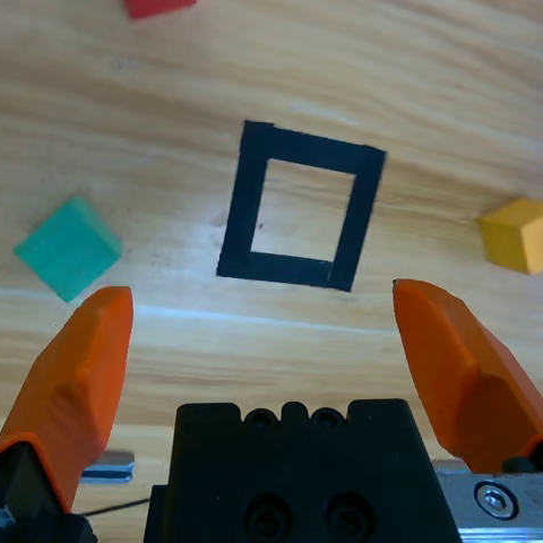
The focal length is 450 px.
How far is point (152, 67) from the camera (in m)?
0.261
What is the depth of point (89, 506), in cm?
33.1
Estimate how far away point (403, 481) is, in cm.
6.6
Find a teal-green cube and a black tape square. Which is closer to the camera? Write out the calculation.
Teal-green cube: pixel (72, 248), depth ≈ 24.0 cm
Black tape square: pixel (264, 141), depth ≈ 28.6 cm
Comparison: 24.0 < 28.6
Closer: teal-green cube
